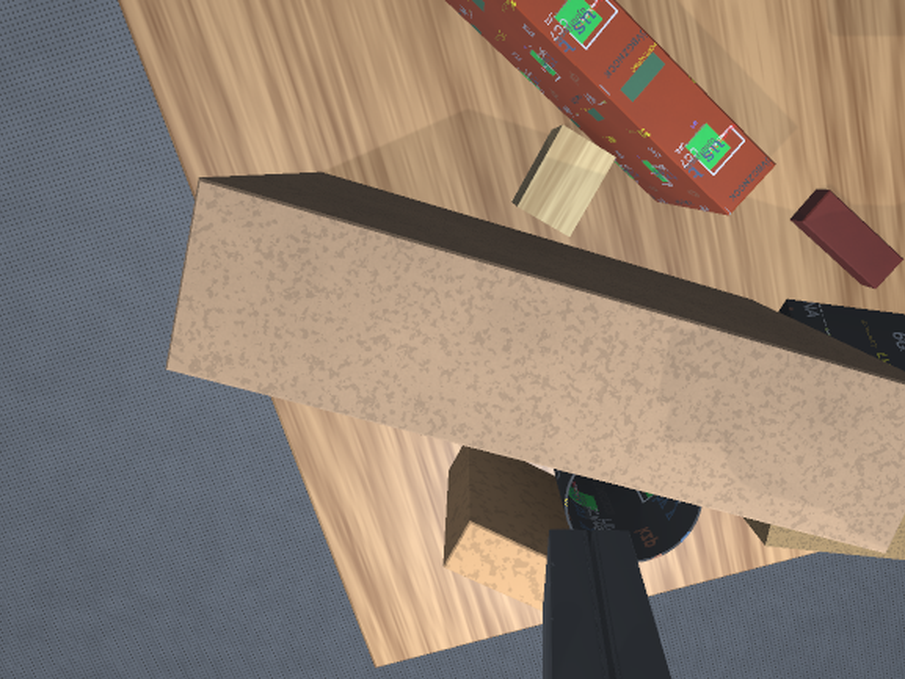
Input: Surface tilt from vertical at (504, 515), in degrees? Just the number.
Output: 0
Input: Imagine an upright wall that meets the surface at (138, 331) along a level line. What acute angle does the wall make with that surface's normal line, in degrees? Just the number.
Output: 0
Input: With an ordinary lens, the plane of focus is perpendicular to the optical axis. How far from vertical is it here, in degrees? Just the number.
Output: 77
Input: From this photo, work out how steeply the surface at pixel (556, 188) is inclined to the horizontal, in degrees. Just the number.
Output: 0
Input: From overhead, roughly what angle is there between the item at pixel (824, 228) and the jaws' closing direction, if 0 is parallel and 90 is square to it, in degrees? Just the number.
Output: 37
